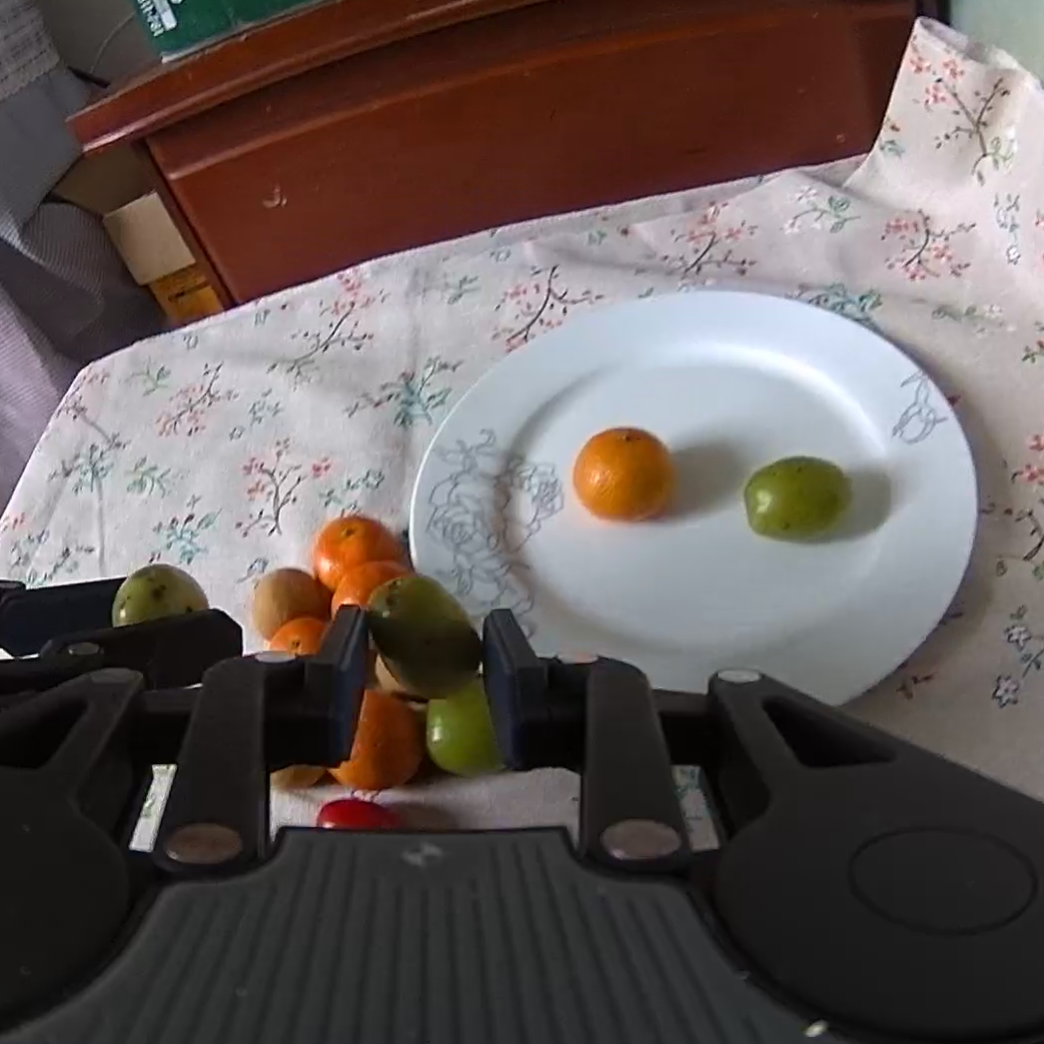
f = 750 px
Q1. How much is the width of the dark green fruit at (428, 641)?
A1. It's about 0.7 inches across.

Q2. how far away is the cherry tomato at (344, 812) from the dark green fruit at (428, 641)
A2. Straight line: 3.7 inches.

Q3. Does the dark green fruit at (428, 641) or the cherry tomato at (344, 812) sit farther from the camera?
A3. Probably the cherry tomato.

